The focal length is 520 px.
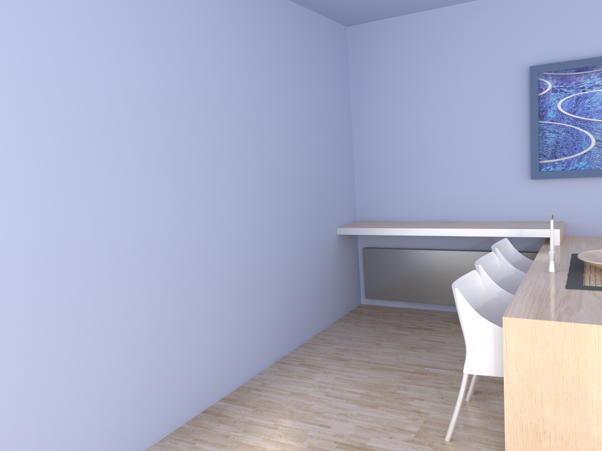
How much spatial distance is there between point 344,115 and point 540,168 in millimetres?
1767

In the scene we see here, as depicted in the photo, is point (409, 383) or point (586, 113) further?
point (586, 113)

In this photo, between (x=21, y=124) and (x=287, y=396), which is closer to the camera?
(x=21, y=124)

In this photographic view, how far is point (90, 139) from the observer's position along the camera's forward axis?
2450mm

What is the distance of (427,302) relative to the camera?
4.83 meters

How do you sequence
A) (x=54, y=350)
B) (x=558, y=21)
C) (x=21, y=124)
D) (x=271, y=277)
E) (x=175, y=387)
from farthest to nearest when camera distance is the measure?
(x=558, y=21), (x=271, y=277), (x=175, y=387), (x=54, y=350), (x=21, y=124)

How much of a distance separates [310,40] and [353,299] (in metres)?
2.42

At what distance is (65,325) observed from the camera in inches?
92.0

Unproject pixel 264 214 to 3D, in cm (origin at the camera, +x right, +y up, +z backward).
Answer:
(-26, 8, -372)

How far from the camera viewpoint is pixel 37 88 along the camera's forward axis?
222 centimetres

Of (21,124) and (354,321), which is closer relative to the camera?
(21,124)

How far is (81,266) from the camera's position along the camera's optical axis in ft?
7.90

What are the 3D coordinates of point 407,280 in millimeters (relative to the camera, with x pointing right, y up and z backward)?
(996, -521, -4893)

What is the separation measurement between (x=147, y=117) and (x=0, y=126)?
80 centimetres

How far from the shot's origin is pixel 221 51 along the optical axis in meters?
3.30

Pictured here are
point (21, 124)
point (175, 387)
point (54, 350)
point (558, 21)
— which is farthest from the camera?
point (558, 21)

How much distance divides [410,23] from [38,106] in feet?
11.3

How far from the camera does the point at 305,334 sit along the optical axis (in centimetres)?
426

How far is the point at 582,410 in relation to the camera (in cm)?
220

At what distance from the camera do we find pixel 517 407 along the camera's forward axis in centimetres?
233

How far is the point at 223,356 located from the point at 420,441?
1311 mm

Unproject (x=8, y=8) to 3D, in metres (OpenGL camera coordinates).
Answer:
(-1.18, 0.88, -2.11)

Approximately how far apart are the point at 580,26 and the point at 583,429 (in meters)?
3.14
